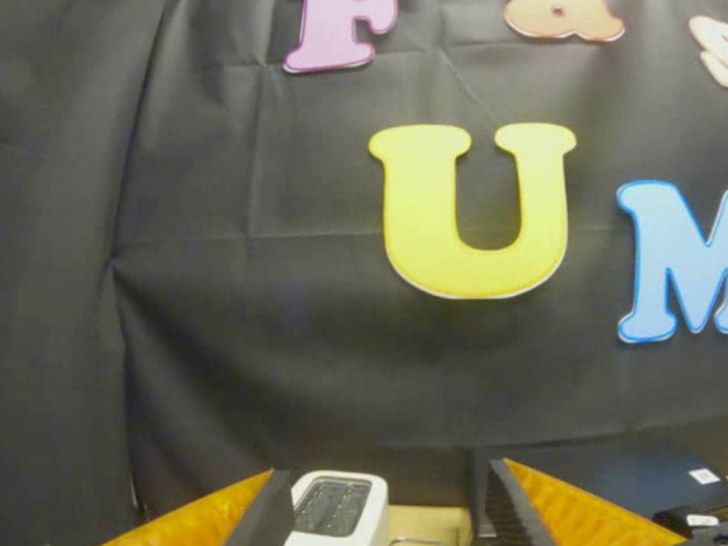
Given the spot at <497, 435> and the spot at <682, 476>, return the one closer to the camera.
the spot at <682, 476>
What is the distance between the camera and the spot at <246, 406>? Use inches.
approximately 29.1 in
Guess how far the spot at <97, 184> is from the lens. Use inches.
approximately 25.1 in
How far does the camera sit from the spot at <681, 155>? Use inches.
approximately 24.6 in
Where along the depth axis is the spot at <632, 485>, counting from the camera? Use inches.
approximately 15.3 in
